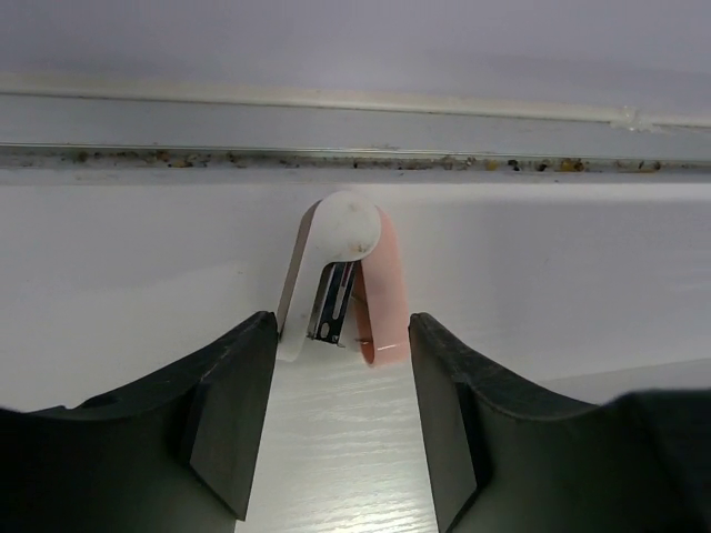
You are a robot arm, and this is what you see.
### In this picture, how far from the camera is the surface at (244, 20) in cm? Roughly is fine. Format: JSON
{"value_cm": 15}

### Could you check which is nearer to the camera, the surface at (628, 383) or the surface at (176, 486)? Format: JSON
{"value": "surface at (176, 486)"}

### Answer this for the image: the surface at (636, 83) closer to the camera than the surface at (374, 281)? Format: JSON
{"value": false}

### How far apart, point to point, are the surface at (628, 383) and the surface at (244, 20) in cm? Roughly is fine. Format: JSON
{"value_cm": 23}

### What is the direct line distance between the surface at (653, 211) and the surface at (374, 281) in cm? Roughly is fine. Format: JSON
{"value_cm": 15}

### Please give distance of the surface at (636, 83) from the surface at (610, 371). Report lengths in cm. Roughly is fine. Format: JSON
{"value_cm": 14}

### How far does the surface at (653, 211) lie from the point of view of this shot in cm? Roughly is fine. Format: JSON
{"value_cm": 22}

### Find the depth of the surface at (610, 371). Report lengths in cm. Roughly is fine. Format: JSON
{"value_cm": 20}

